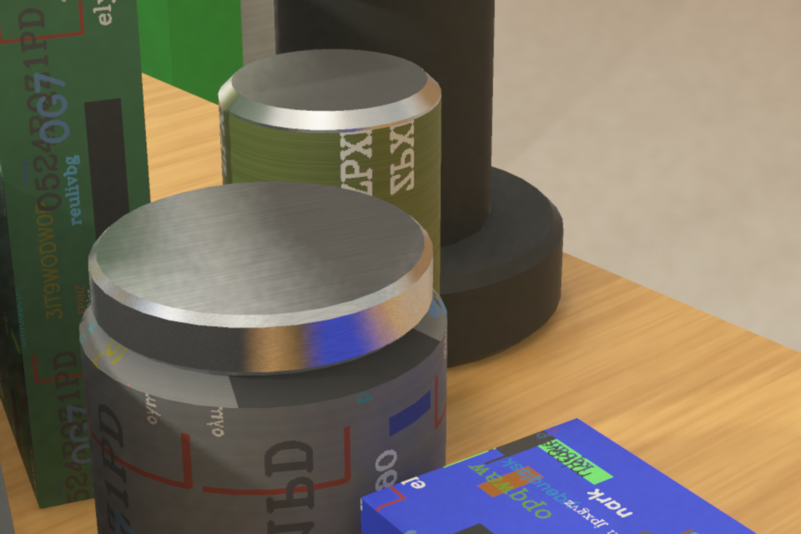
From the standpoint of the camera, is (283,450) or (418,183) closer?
(283,450)

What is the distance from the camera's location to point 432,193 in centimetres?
49.5

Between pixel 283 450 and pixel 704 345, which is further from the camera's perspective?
pixel 704 345

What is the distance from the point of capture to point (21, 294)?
0.475 m

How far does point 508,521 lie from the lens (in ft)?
1.198

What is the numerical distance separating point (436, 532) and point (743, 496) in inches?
7.04

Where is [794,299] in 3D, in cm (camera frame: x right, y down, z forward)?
(54.3, 4.5, 229.9)

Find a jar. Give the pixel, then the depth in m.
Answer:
(260, 360), 0.365 m

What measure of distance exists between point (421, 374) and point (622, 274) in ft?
6.602

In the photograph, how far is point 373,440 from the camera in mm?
380

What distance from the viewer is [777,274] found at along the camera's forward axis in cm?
237.6

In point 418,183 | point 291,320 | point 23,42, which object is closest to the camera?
point 291,320

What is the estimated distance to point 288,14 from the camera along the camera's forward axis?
573mm

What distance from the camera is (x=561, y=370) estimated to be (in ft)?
1.921

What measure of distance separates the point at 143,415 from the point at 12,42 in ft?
0.412

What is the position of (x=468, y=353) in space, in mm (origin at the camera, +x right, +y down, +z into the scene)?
(24, 30, 583)

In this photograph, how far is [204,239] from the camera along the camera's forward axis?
40.0 centimetres

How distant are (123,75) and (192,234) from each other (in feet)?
0.258
